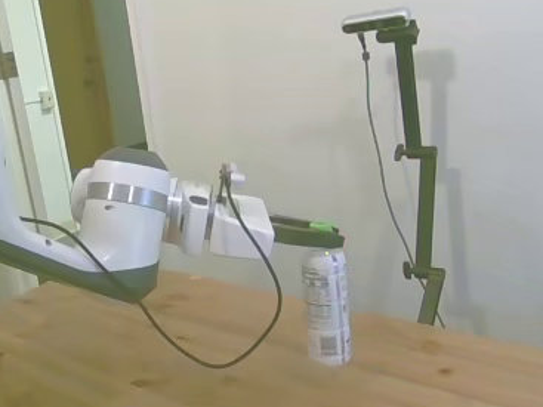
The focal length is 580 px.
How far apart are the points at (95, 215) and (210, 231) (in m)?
0.138
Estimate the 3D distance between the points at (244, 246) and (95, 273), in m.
0.176
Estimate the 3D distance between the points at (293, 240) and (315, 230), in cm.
3.1
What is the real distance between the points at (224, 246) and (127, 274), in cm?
12.1
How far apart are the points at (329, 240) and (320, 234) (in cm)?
1.5
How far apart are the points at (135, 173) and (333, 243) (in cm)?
28.0
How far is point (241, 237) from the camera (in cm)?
67.9
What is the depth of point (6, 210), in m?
0.551
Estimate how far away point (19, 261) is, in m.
0.572
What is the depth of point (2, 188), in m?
0.545
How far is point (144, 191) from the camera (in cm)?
65.3
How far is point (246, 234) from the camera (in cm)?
67.7
